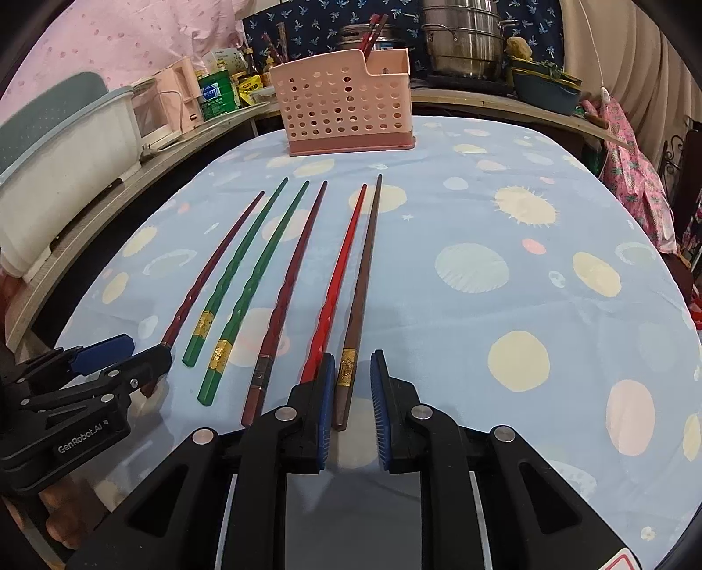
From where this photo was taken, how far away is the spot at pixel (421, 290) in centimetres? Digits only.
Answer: 16
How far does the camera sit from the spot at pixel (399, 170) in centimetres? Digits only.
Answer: 27
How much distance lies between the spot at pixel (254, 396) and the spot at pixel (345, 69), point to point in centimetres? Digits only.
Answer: 35
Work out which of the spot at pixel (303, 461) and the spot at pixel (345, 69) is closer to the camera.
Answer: spot at pixel (303, 461)
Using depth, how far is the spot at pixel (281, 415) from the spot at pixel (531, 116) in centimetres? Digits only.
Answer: 79
